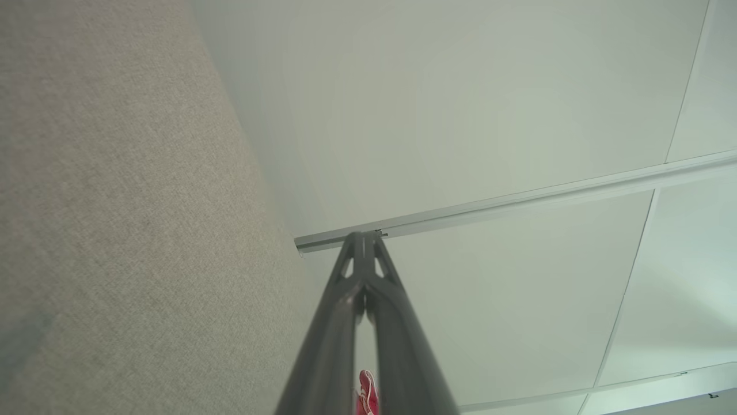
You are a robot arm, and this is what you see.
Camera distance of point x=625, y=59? 52.4 cm
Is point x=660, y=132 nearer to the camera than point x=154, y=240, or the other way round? point x=154, y=240
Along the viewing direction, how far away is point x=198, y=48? 26.3 cm
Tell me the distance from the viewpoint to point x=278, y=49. 55.1 cm
